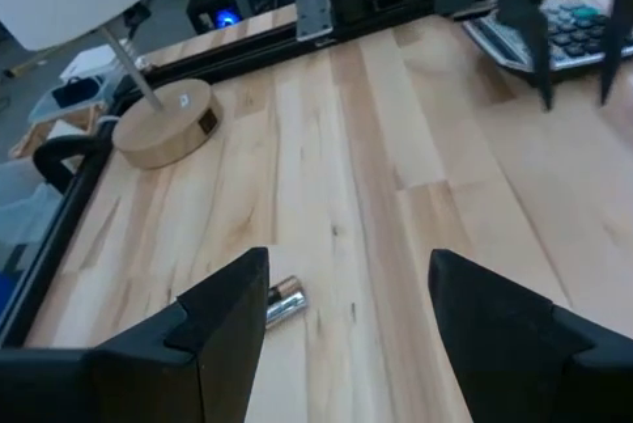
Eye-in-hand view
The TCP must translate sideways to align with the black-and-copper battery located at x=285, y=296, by 0.03 metres left.
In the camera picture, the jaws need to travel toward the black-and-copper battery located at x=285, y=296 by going down.
